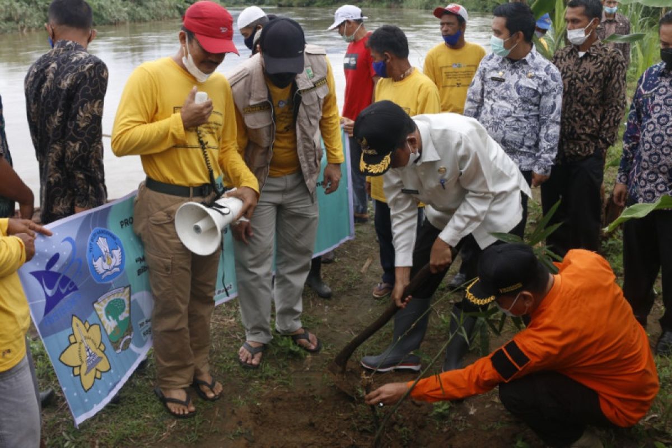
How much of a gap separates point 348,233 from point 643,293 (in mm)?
2158

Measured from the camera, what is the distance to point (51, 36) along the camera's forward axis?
307cm

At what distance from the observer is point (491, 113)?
4051mm

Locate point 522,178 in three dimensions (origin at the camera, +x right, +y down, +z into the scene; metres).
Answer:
(0.96, -0.23, 3.24)

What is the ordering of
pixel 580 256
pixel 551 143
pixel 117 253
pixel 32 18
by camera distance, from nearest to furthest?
1. pixel 580 256
2. pixel 117 253
3. pixel 551 143
4. pixel 32 18

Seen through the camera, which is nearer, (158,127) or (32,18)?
(158,127)

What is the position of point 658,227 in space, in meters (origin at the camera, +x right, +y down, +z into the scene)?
(1.75, 0.02, 3.42)

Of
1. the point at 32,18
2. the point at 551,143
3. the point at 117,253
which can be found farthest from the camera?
the point at 32,18

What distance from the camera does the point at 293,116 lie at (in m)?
3.37

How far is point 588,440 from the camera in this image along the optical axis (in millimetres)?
2672

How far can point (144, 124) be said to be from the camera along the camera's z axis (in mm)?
2727

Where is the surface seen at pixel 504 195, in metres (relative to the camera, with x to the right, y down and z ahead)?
(0.83, -0.14, 3.09)

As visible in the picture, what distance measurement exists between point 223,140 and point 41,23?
81.9ft

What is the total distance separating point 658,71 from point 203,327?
2779mm

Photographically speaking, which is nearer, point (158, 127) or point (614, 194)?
point (158, 127)

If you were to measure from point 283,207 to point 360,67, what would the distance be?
2123 millimetres

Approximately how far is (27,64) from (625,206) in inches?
613

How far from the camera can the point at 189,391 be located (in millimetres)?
3254

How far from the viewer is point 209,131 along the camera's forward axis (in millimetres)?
2926

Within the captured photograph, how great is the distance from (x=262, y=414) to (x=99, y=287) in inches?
40.4

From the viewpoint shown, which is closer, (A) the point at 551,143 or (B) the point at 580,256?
(B) the point at 580,256

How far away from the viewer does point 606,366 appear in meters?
2.45

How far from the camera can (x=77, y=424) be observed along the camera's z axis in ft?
9.31
